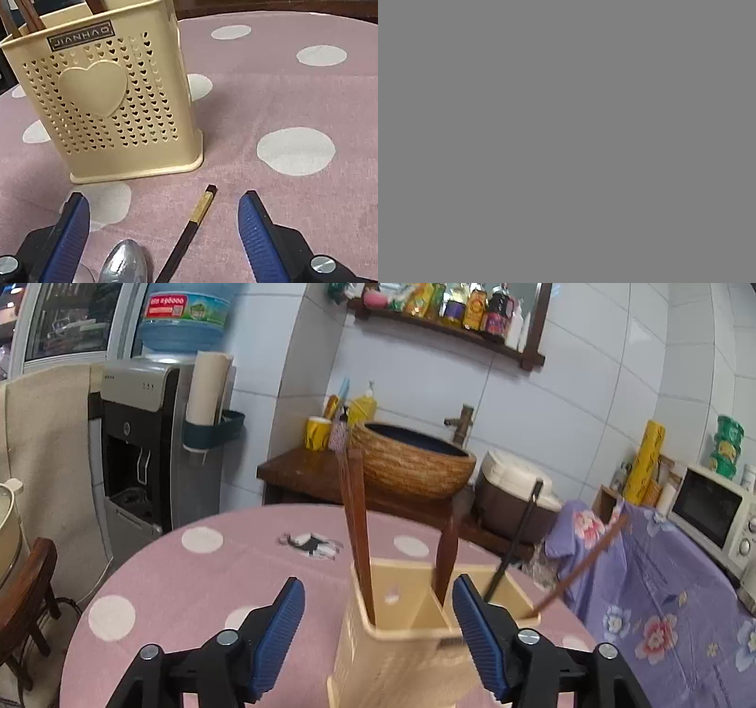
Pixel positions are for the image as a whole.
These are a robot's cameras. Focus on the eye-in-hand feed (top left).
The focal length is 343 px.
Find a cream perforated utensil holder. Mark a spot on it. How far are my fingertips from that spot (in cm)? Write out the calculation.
Where the fingertips would meet: pixel (166, 206), depth ~ 12.9 cm
Cream perforated utensil holder: pixel (108, 82), depth ~ 26.0 cm
Ahead = object depth - fingertip depth = 26.0 - 12.9 = 13.1 cm
Right of the fingertips ~ -4.4 cm
Down from the fingertips ~ -6.0 cm
Distance = sqrt(ahead**2 + right**2 + down**2) = sqrt(13.1**2 + (-4.4)**2 + (-6.0)**2) = 15.1 cm
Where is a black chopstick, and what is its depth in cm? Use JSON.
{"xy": [180, 248], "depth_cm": 22.8}
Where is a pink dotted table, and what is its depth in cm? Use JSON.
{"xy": [358, 115], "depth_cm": 30.0}
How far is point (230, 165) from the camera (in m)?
0.293
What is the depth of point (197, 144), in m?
0.320
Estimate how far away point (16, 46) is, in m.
0.249
